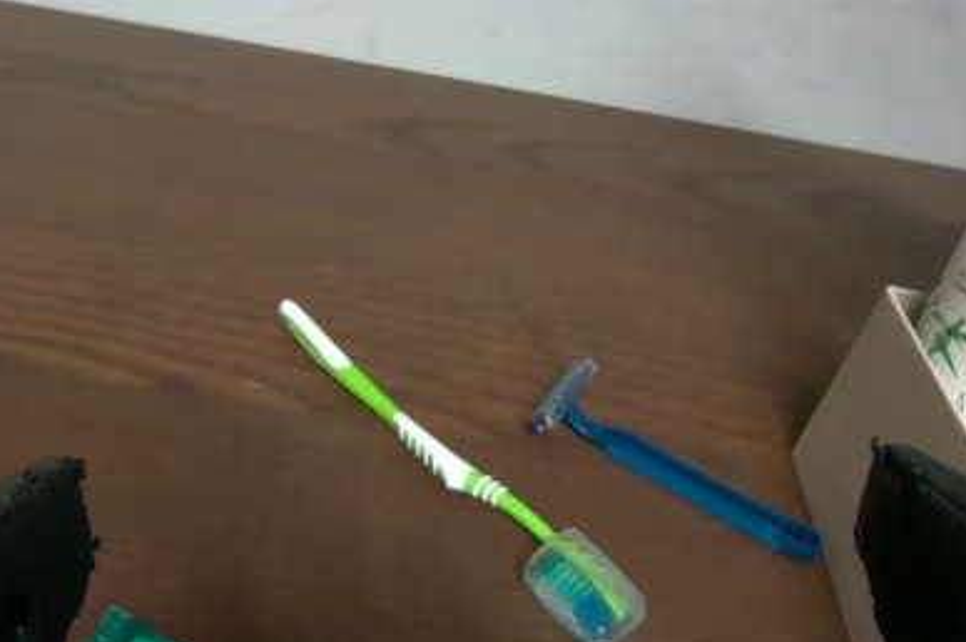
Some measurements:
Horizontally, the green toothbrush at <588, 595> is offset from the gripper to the right.
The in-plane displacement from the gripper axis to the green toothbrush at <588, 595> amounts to 4.2cm right and 15.3cm down.
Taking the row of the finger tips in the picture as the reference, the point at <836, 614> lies below it.
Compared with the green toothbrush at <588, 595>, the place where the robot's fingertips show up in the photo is higher.
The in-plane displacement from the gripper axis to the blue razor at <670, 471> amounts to 8.4cm right and 16.3cm down.
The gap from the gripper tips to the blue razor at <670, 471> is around 25.0cm.
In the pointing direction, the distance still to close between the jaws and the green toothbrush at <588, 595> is 10.6cm.
